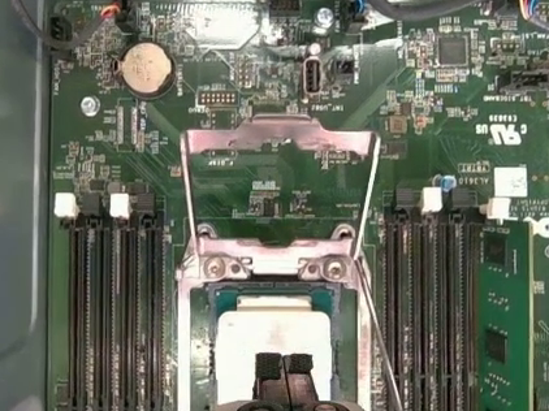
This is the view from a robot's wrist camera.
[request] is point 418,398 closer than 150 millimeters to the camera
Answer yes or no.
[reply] No
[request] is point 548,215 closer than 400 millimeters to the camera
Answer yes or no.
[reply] Yes
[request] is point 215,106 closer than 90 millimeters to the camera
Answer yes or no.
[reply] No
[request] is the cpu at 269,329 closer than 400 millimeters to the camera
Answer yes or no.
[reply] Yes
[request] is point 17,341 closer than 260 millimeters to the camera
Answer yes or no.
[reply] Yes
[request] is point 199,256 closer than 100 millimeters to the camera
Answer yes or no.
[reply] No
